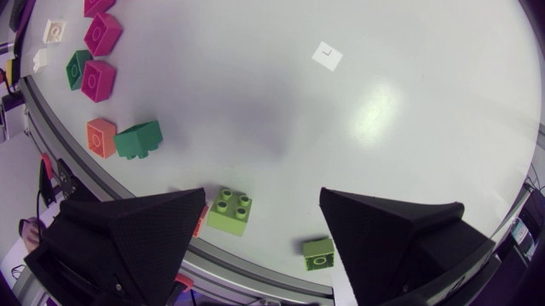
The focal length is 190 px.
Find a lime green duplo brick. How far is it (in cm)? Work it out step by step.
Location: (232, 206)
Edge pixels: (212, 205), (248, 217)
Apparent size = √((248 - 212)² + (217 - 205)²) = 38 px
Physical size ≈ 3.0 cm
Distance = focal length · physical size / apparent size = 190 · 3.0 / 38 = 15.0 cm
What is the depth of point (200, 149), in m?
0.16
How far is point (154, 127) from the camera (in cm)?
14.5
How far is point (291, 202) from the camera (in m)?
0.17
